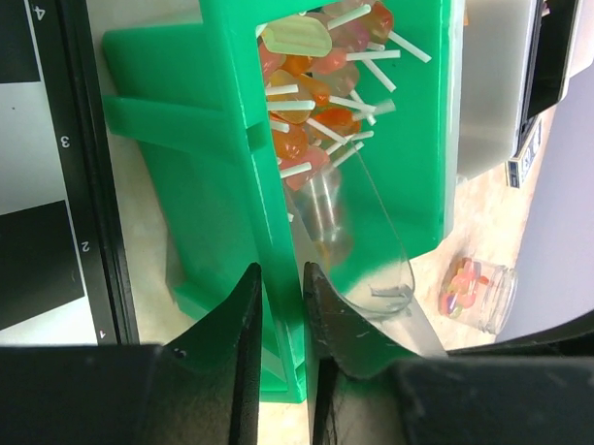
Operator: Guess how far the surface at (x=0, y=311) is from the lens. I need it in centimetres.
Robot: Roughly 12.3 cm.
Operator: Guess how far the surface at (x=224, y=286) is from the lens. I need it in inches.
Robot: Roughly 6.7 in.
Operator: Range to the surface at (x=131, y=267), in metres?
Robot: Roughly 0.176 m.
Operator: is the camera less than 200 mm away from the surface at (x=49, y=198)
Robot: Yep.
